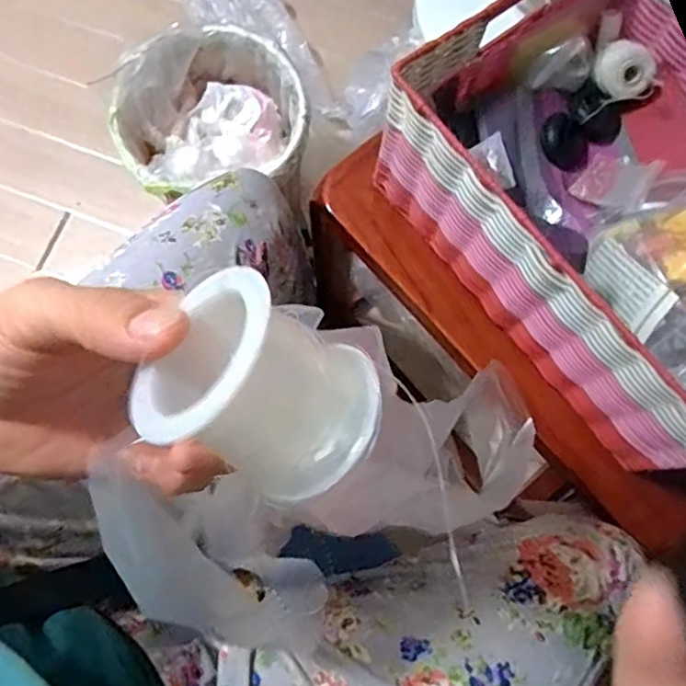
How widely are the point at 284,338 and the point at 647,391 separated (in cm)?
33.6

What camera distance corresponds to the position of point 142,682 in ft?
1.205

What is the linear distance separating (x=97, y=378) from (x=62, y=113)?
3.626 ft

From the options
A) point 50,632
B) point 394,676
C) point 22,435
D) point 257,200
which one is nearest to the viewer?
point 22,435

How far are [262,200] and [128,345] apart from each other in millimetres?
372

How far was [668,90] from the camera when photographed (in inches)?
21.59

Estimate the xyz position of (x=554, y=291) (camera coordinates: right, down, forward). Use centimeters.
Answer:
(14.4, -3.5, 42.2)

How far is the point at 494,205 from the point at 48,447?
12.59 inches

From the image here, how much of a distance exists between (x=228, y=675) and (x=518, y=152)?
1.491 feet

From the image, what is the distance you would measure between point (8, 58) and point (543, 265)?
1141 millimetres

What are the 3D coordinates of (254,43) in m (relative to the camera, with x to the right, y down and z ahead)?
(-0.122, -0.411, 0.850)

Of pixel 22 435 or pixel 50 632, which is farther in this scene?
pixel 50 632

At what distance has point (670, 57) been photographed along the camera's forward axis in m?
0.535

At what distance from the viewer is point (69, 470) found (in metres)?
0.216

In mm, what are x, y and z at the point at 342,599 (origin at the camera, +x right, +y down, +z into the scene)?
(0, 190, 460)

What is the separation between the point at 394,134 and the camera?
0.490 metres

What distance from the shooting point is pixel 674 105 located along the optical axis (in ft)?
1.812

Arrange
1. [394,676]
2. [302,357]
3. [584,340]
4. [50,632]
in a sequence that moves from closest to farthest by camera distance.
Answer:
[302,357] < [50,632] < [394,676] < [584,340]

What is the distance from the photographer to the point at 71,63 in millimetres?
1118

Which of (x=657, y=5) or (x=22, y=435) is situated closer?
(x=22, y=435)

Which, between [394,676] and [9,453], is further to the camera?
[394,676]

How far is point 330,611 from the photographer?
0.451 m

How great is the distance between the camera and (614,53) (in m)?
0.531
